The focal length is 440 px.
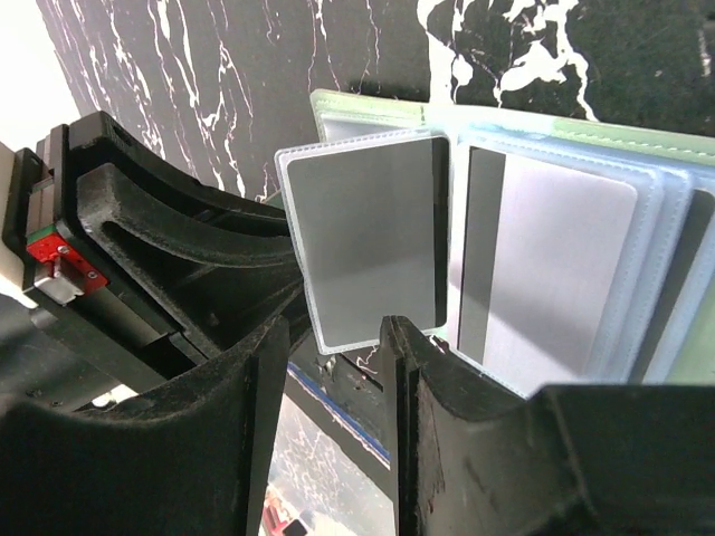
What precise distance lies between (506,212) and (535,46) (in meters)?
0.047

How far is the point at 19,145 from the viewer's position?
0.563 meters

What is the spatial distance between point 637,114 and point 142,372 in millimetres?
157

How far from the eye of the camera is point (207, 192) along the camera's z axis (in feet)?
0.533

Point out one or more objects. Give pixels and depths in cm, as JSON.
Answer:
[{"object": "grey card", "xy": [369, 235], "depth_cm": 15.9}]

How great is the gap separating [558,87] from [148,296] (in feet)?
0.427

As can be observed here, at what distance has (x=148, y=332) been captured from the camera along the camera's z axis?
0.134 m

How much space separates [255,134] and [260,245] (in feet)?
0.398

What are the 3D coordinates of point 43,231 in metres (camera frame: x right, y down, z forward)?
(-0.076, -0.010, 0.105)

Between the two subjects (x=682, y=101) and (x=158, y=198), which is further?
(x=158, y=198)

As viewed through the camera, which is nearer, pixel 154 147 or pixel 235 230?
pixel 235 230

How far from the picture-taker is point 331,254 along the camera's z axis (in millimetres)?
163

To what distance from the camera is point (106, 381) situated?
144 millimetres

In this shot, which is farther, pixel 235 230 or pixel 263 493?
pixel 235 230

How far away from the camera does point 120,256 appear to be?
4.47 inches

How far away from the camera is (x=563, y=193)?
0.119 m

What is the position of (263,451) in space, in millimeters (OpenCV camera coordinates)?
(-24, 46, 112)

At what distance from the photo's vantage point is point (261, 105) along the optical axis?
232mm
